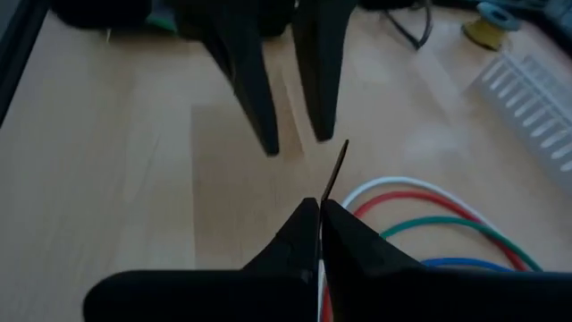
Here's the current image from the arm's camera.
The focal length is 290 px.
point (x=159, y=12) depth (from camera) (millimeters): 261
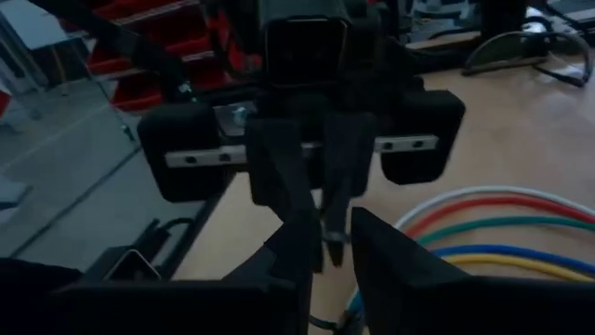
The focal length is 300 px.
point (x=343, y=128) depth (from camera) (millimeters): 170
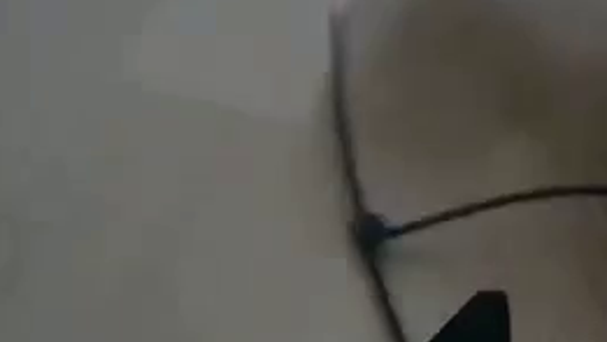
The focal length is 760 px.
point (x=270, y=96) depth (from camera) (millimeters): 189
